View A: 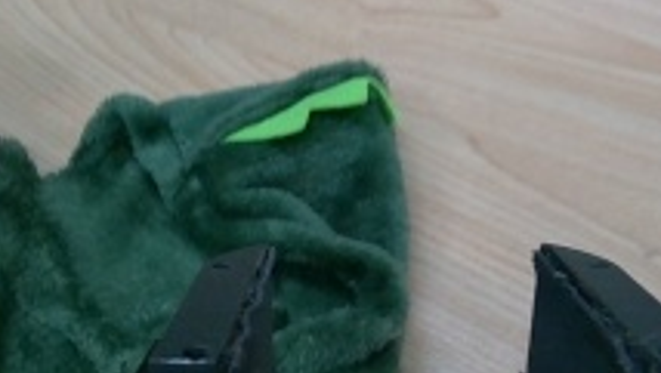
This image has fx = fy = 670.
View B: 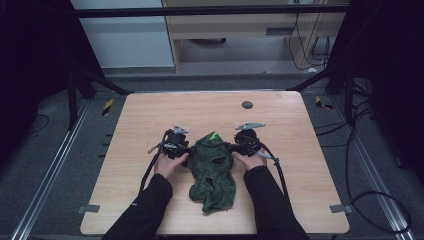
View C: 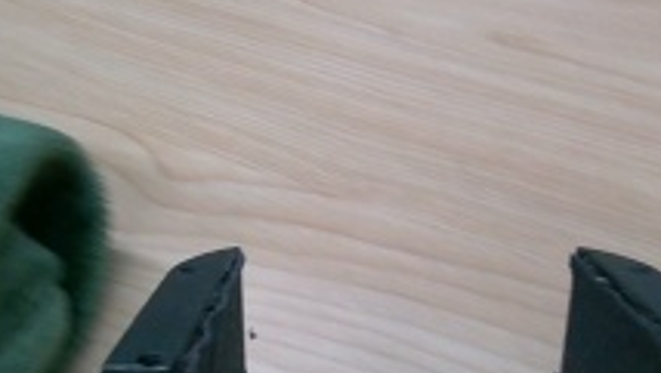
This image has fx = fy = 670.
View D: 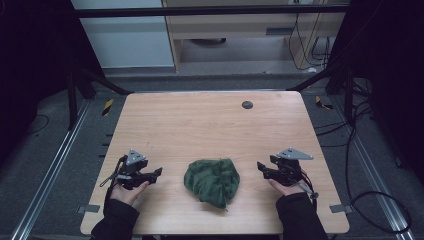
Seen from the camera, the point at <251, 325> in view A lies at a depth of 0.082 m.
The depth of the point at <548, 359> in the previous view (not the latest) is 0.158 m.
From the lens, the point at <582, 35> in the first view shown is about 0.205 m away.
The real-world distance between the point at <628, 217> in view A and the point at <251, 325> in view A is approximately 0.118 m.
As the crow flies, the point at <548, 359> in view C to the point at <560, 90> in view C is 0.102 m.
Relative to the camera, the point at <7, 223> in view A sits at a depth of 0.176 m.
